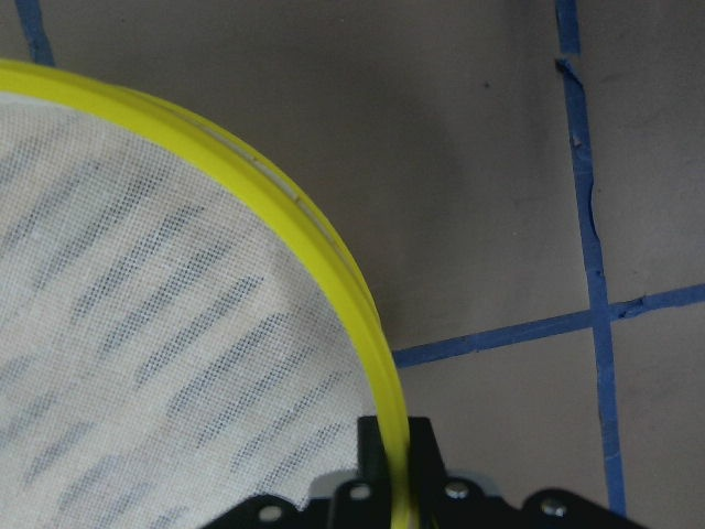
What depth does the camera see pixel x=64, y=140 at (millimeters)?
150mm
What depth does the camera see pixel x=447, y=56 at (millimeters)?
243mm
What depth does the camera see pixel x=337, y=320 at (millimeters)?
163mm
What depth does the camera see pixel x=86, y=266 at (millimeters)?
163mm
What depth does the camera see pixel x=434, y=443 at (millimeters)?
139mm
